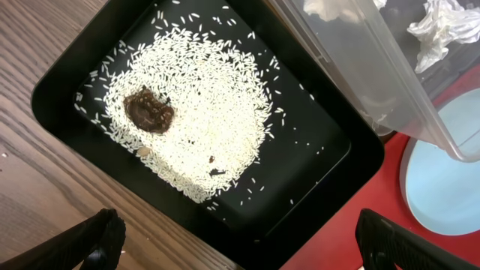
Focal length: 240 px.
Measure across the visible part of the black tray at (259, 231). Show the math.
True size ≈ 26.7 cm
Opposite edges: (96, 16), (330, 217)
Size in pixels = √((330 - 96)² + (217 - 16)²) = 308 px
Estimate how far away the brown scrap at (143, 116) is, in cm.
21.1
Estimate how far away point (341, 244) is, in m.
0.304
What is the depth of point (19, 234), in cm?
24.0
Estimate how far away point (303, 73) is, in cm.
23.3
